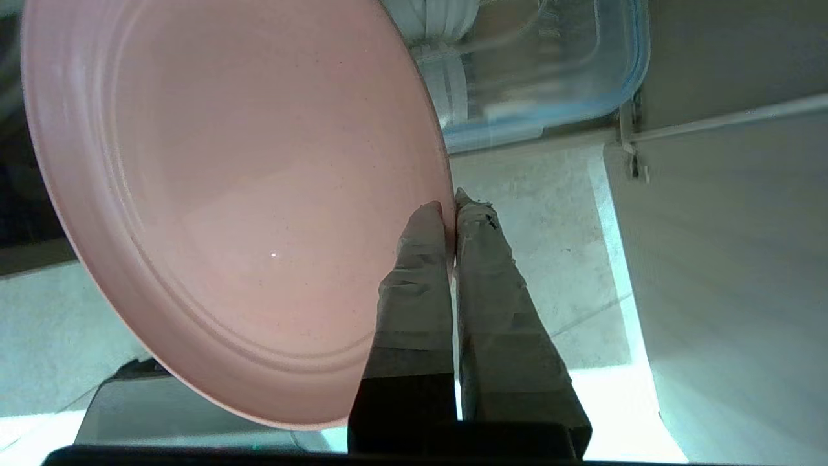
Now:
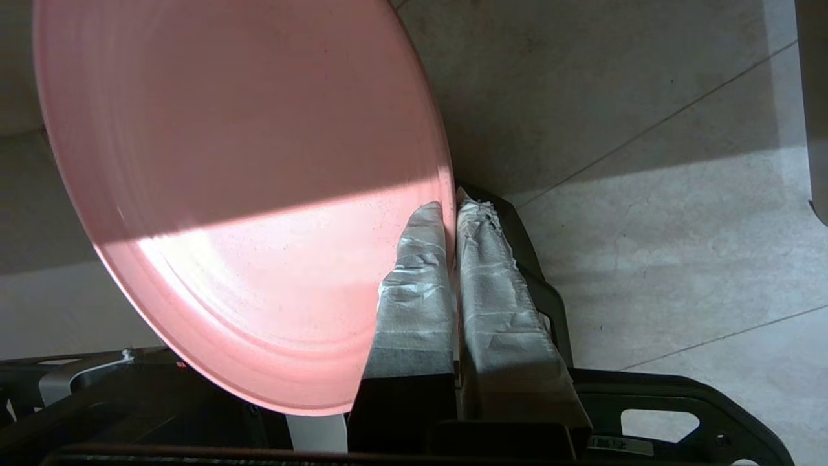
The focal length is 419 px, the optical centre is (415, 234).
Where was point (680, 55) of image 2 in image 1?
[558, 290]
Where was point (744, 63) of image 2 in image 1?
[602, 301]
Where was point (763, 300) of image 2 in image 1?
out of view
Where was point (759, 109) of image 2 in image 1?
[616, 335]
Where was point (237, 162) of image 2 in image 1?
out of view
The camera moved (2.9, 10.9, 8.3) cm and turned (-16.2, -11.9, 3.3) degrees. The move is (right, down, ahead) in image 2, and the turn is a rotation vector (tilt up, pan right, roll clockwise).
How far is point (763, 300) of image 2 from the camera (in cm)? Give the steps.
Match in image 1: out of view, so can't triangulate
Depth by eye: about 57.7 cm
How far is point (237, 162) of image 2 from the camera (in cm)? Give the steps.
Match in image 1: out of view, so can't triangulate
Depth by eye: about 17.9 cm
